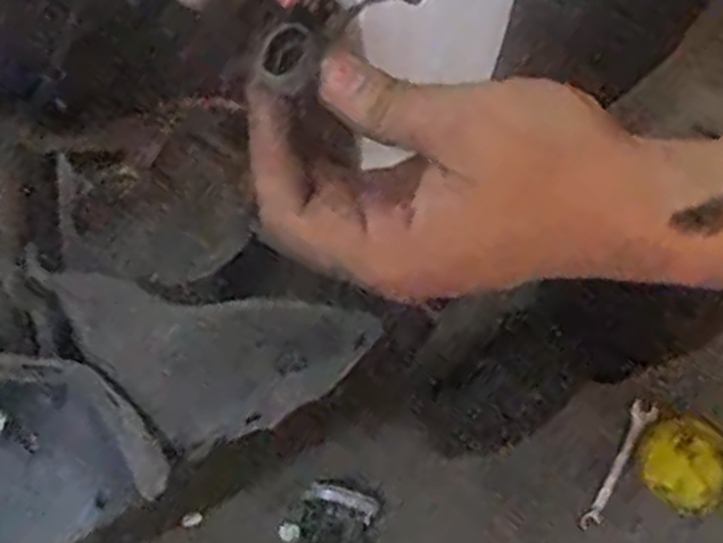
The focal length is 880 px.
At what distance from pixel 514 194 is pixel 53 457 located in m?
0.52

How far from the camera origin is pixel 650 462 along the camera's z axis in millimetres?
1010

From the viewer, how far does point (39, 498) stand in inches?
26.04

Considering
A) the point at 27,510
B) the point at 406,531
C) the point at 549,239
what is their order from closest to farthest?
the point at 549,239 < the point at 27,510 < the point at 406,531

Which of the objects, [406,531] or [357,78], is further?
[406,531]

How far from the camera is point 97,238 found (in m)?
0.48

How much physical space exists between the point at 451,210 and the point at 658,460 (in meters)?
0.84

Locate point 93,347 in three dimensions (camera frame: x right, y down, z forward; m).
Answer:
(-0.211, 0.060, 0.679)

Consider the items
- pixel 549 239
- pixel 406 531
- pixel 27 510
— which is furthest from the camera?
pixel 406 531

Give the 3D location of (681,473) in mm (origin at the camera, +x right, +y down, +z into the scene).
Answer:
(353, 223, 1006)

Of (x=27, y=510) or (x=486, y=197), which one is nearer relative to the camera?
(x=486, y=197)

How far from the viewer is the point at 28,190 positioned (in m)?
0.45

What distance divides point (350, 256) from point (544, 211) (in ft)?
0.20

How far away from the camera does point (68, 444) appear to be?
673 mm

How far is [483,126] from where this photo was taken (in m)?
0.27

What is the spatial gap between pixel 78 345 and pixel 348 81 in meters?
0.47

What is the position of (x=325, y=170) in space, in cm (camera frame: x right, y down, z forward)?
(-1.1, -3.2, 27.7)

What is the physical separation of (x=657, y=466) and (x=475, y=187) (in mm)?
837

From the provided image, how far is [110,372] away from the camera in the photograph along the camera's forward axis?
68.3 cm

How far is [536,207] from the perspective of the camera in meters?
0.26

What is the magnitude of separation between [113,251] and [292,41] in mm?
251

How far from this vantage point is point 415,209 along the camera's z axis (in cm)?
27.1
